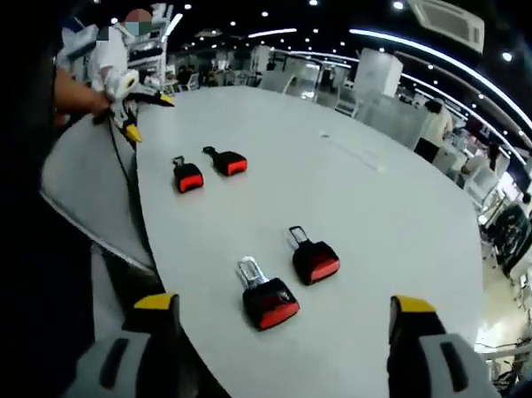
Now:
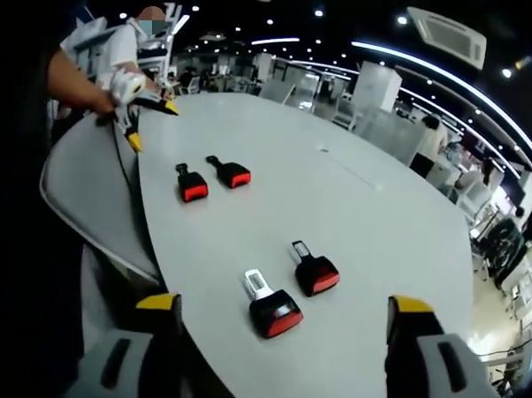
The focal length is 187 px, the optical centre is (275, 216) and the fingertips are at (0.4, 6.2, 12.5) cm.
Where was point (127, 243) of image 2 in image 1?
[126, 236]
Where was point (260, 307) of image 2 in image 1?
[253, 297]
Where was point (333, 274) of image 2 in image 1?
[333, 260]
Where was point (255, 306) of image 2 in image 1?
[249, 296]
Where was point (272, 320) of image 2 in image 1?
[265, 311]
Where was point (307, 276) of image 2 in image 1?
[305, 263]
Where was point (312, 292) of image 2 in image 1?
[310, 280]
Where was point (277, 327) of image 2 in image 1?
[272, 319]
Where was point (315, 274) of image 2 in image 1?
[314, 261]
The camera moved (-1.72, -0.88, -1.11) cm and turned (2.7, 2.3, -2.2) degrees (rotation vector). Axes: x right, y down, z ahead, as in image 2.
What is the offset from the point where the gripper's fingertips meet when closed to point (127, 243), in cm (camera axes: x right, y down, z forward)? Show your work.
Same point in image 1: (126, 236)
Lens distortion: too large to triangulate
Depth ≈ 20.1 cm
Right of the camera ≈ -20.9 cm
Down from the camera ≈ 3.8 cm
From the fingertips = (right, down, depth) - fingertips = (-20.9, 3.8, 20.1) - (0.4, 6.2, 12.5) = (-21.3, -2.4, 7.6) cm
Between the fingers? no
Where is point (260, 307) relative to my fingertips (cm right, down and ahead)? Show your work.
Same point in image 1: (253, 297)
Lens distortion: small
Corrected for the turn = (253, 297) rotated by (-2.7, -2.3, 2.2) degrees = (241, 307)
Disparity in x = 241 - 260 = -19 px
Pixels from centre = 241 - 275 = -34 px
Depth = (focal length * move right - pixels from centre * move ahead) / disparity = (187 * (-1.72) - (-34) * (-1.11)) / (-19) = (-321.64 - 37.74) / (-19) = -359.38 / (-19) = 18.9 cm
Right of the camera ≈ -1.7 cm
Down from the camera ≈ 10.1 cm
From the fingertips = (right, down, depth) - fingertips = (-1.7, 10.1, 18.9) - (0.4, 6.2, 12.5) = (-2.1, 3.9, 6.4) cm
Between the fingers? no
